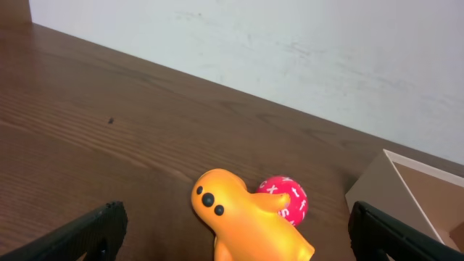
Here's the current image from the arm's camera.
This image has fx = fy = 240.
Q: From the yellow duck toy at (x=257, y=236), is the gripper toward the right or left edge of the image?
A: left
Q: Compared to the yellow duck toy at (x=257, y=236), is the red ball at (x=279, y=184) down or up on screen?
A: up
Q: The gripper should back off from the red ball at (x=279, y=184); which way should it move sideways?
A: left
